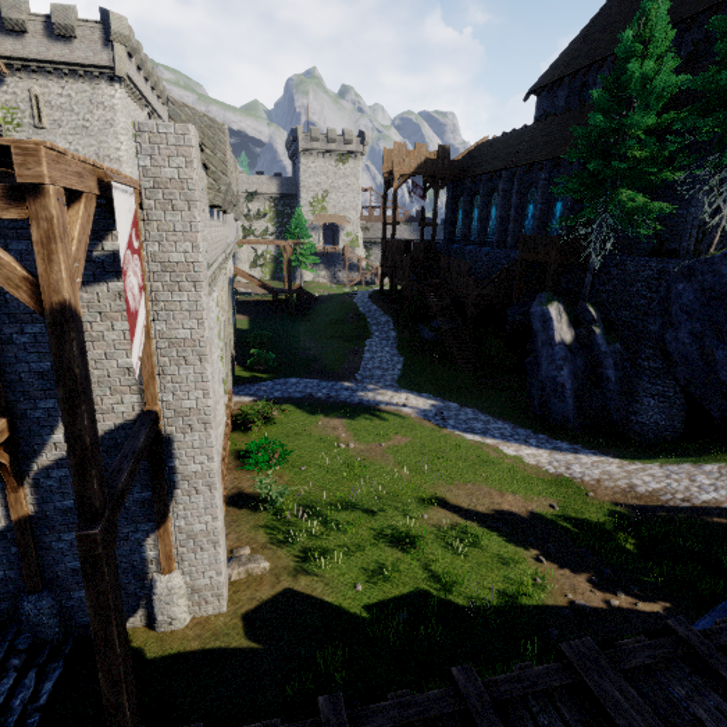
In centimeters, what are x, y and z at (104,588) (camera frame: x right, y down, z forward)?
(-334, 290, 577)

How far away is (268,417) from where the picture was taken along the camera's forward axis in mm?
22483

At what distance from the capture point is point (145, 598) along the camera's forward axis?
33.9ft

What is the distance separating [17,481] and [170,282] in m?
5.00

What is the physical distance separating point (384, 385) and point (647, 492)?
14806 mm

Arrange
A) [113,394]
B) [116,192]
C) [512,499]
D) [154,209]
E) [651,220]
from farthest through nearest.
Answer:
1. [651,220]
2. [512,499]
3. [113,394]
4. [154,209]
5. [116,192]

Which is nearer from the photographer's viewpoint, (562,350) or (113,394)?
(113,394)

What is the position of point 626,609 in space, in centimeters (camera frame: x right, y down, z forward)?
(661, 619, 1149)

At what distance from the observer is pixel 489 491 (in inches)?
658

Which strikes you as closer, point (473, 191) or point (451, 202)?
point (473, 191)

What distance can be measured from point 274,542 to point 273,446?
532 cm

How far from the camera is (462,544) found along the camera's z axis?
1240 cm

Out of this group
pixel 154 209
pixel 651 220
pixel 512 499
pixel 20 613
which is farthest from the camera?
pixel 651 220

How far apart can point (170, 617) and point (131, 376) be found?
5.80m

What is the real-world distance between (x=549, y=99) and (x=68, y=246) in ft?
124

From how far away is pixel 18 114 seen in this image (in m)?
31.5

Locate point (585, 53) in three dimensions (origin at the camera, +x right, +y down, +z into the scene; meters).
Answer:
(14.95, -20.90, 29.62)

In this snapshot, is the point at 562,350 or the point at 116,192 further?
the point at 562,350

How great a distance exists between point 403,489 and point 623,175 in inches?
693

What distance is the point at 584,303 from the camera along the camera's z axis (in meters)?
22.3

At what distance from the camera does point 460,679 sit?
11.0ft

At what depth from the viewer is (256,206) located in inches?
2738

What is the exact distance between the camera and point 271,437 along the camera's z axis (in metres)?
20.4
